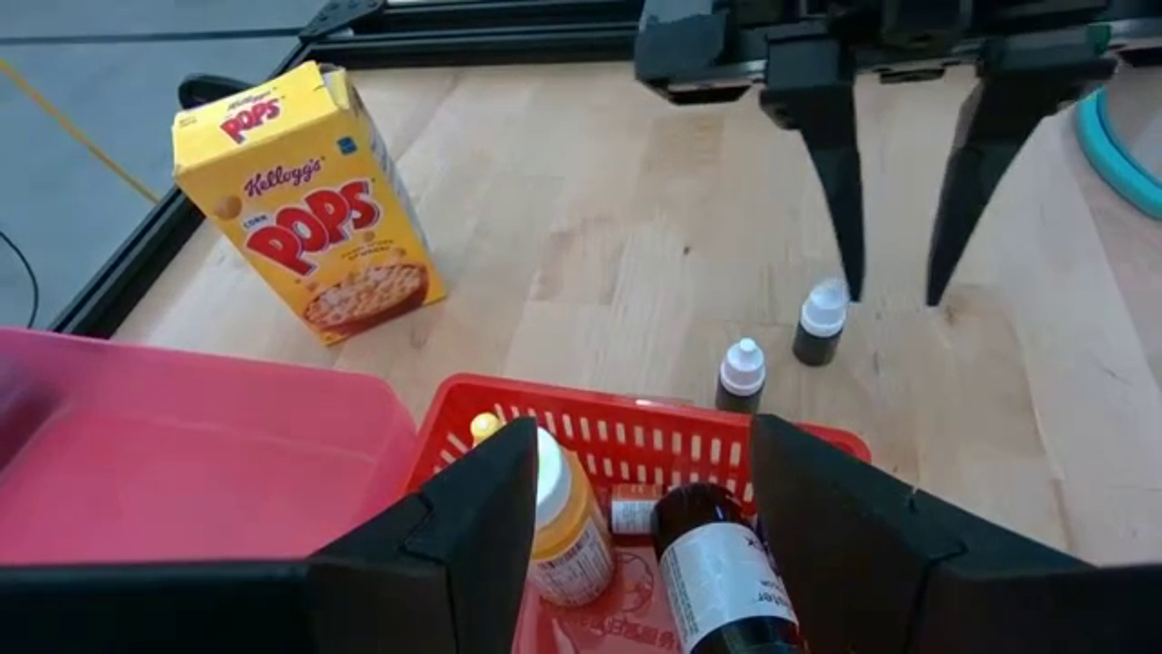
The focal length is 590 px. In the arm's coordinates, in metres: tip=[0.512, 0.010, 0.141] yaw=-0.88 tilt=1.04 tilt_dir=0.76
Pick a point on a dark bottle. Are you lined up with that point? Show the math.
Dark bottle: at (721, 580)
Going straight down, the gripper lands at: (663, 620)
Gap right in the image ≈ 0.019 m
Gap up in the image ≈ -0.001 m
Image right, in the arm's axes = (cos(yaw), sin(yaw)) = (cos(-0.88), sin(-0.88)) = (0.637, -0.771)
Image up, in the arm's axes = (-sin(yaw), cos(yaw)) = (0.771, 0.637)
Move = gap right · image right + gap up · image up = 0.019 · (0.637, -0.771) + (-0.001) · (0.771, 0.637) = (0.011, -0.015) m
Goal = tip + move = (0.512, 0.010) + (0.011, -0.015) = (0.523, -0.005) m
Length of the move = √(0.011² + (-0.015)²) = 0.019 m
Lined up (within 0.02 m)? 0.019 < 0.02, so yes
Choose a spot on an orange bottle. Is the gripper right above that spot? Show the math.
Orange bottle: at (567, 533)
Going straight down, the gripper lands at: (663, 620)
Gap right in the image ≈ -0.025 m
Gap up in the image ≈ 0.008 m
Image right, in the arm's axes = (cos(yaw), sin(yaw)) = (cos(-0.88), sin(-0.88)) = (0.637, -0.771)
Image up, in the arm's axes = (-sin(yaw), cos(yaw)) = (0.771, 0.637)
Move = gap right · image right + gap up · image up = -0.025 · (0.637, -0.771) + 0.008 · (0.771, 0.637) = (-0.010, 0.024) m
Goal = tip + move = (0.512, 0.010) + (-0.010, 0.024) = (0.502, 0.034) m
Length of the move = √((-0.010)² + 0.024²) = 0.026 m
Lined up (within 0.02 m)? 0.026 ≥ 0.02, so no
